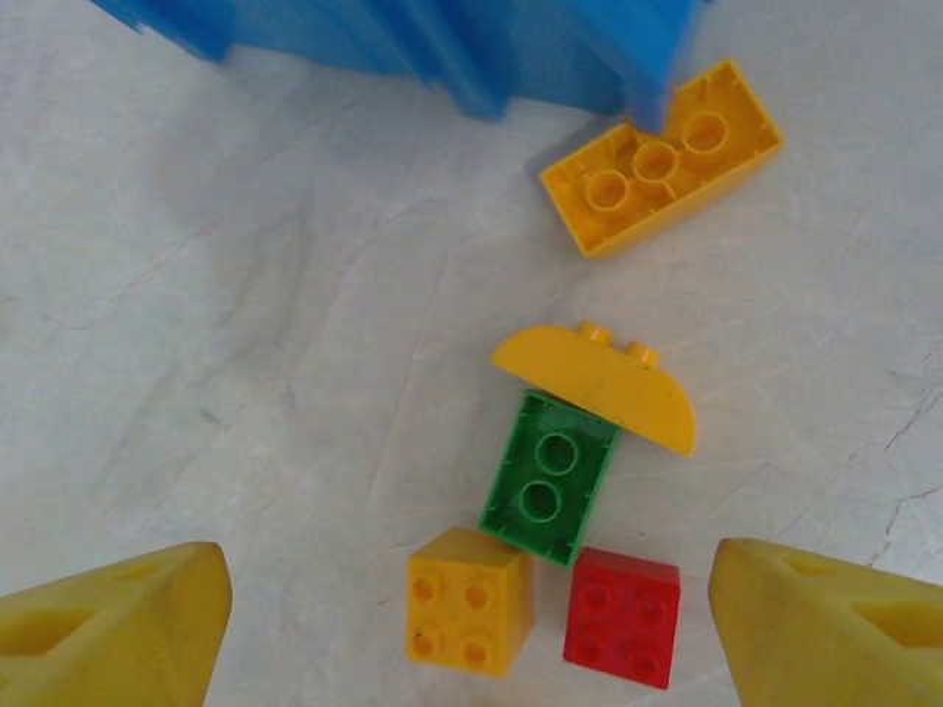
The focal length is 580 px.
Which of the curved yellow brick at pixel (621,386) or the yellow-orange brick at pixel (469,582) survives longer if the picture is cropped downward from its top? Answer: the yellow-orange brick
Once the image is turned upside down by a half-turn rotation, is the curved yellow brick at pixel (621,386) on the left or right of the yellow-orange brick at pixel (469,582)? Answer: left
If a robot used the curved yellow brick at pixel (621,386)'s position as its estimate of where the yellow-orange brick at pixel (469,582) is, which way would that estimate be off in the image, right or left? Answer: right
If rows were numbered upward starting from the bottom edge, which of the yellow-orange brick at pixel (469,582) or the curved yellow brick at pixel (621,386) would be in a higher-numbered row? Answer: the curved yellow brick
